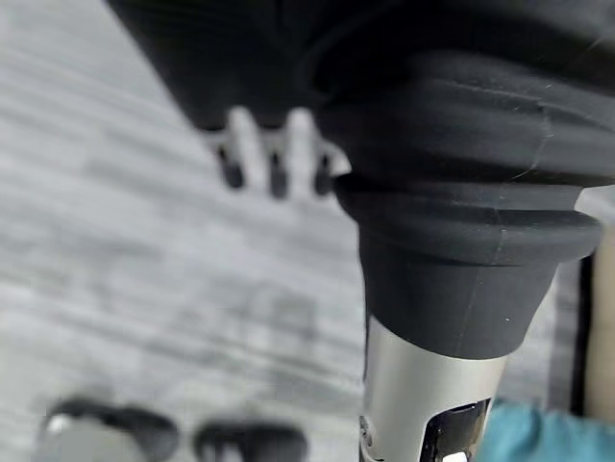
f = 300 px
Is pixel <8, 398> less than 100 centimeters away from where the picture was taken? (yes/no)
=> Yes
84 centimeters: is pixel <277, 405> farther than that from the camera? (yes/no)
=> No
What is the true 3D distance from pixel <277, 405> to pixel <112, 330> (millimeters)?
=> 329 millimeters
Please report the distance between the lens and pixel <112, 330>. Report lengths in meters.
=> 0.541 meters
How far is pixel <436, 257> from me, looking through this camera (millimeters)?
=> 81 millimeters
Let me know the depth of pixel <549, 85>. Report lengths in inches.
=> 2.5 inches
